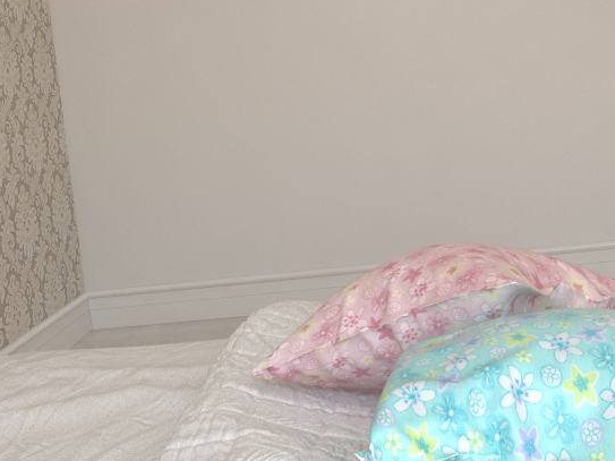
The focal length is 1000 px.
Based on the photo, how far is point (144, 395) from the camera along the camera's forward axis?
4.57 feet

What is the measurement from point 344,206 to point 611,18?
123cm

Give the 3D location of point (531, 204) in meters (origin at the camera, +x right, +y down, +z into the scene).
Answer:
(0.85, -0.11, 3.92)

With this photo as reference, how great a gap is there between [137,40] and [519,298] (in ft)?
10.3

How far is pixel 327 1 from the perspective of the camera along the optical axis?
152 inches

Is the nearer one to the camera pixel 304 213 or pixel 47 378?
pixel 47 378

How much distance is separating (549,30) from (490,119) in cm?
40

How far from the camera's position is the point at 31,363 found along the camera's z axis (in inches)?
63.7

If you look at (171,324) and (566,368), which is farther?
(171,324)

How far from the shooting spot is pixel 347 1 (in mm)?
3860

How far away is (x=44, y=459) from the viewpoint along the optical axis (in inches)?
48.0

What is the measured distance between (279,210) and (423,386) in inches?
124

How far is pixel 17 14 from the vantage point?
3618mm

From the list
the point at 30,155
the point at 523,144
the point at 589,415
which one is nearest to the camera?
the point at 589,415

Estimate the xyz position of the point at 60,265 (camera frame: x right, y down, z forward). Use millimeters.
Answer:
(-956, 138, 3877)

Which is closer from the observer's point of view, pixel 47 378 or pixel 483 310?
pixel 483 310

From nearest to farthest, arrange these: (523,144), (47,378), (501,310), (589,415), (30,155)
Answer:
(589,415)
(501,310)
(47,378)
(30,155)
(523,144)

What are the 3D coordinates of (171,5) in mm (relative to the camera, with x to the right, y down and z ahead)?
(-544, -901, 3923)

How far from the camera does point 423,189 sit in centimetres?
395

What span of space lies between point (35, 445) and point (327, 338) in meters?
0.39

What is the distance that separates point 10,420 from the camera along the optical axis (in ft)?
4.42

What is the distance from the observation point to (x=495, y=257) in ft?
3.67

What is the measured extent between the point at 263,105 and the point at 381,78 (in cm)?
48
